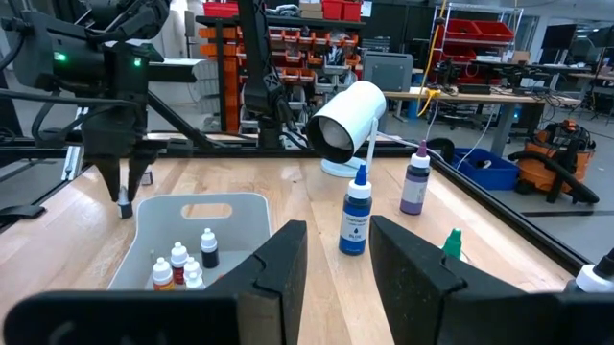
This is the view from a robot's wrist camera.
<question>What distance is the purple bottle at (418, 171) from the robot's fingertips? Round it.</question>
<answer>37 cm</answer>
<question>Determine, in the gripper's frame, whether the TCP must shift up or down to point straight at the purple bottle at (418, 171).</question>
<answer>Down</answer>
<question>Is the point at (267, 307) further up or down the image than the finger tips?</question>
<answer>Down</answer>
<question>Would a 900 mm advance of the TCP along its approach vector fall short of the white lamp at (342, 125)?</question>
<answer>No</answer>
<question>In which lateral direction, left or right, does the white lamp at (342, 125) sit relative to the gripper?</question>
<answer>Right</answer>
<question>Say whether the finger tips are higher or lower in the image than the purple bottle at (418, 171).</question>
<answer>Lower</answer>
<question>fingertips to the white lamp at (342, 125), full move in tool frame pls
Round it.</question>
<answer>4 cm right, 5 cm down, 41 cm forward</answer>
